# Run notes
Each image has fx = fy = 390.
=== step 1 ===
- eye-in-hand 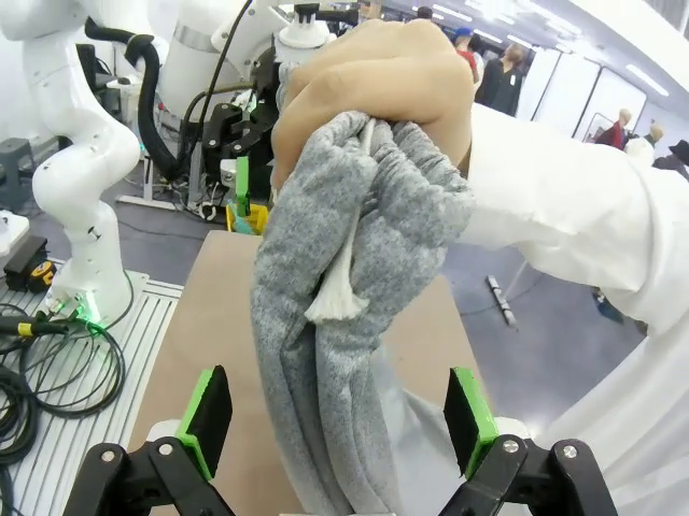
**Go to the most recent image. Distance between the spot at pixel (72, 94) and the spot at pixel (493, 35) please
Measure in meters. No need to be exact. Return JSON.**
{"estimate_m": 6.7}

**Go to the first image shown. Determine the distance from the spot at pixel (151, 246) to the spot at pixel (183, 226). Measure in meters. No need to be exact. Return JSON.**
{"estimate_m": 0.3}

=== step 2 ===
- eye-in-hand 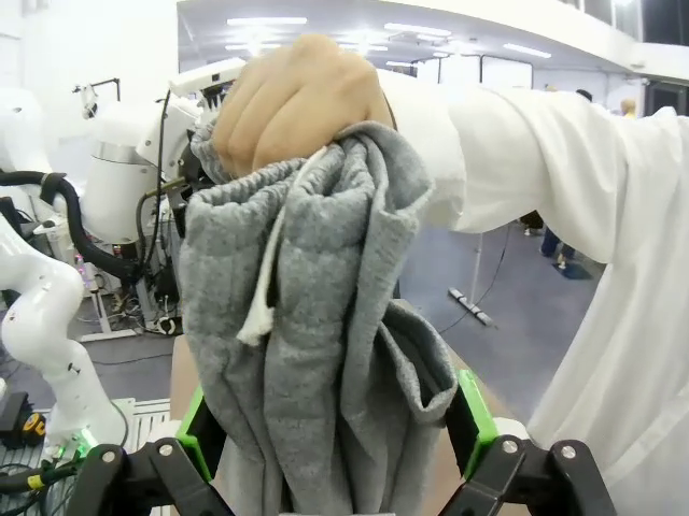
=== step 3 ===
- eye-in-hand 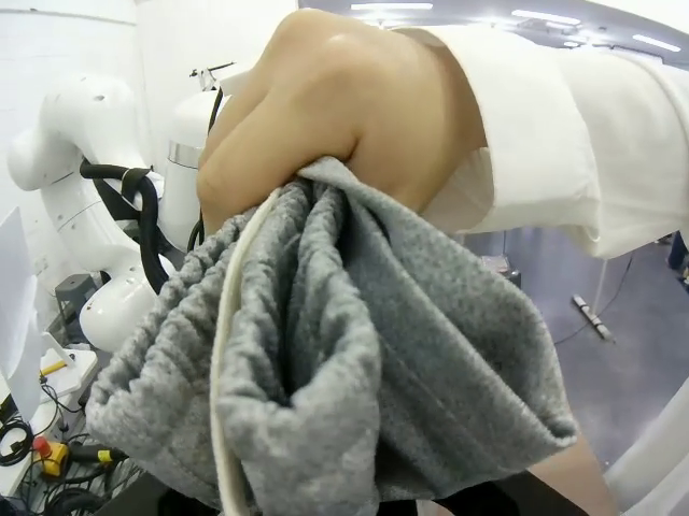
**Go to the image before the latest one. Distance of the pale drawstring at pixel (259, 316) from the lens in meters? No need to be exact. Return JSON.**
{"estimate_m": 0.1}

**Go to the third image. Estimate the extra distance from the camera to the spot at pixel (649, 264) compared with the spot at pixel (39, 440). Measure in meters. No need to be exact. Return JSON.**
{"estimate_m": 2.0}

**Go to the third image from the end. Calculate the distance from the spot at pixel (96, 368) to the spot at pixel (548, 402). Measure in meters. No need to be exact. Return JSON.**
{"estimate_m": 2.1}

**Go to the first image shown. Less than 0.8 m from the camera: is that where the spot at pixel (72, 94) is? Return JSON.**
{"estimate": true}

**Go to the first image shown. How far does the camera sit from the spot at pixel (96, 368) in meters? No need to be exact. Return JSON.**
{"estimate_m": 0.6}

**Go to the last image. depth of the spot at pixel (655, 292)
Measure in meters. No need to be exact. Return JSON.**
{"estimate_m": 2.3}

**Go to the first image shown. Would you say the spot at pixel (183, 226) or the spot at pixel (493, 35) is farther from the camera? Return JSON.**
{"estimate": "spot at pixel (493, 35)"}

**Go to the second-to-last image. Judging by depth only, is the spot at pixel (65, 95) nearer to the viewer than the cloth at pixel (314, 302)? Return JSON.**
{"estimate": false}

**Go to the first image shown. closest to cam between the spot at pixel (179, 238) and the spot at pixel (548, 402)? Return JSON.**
{"estimate": "spot at pixel (548, 402)"}

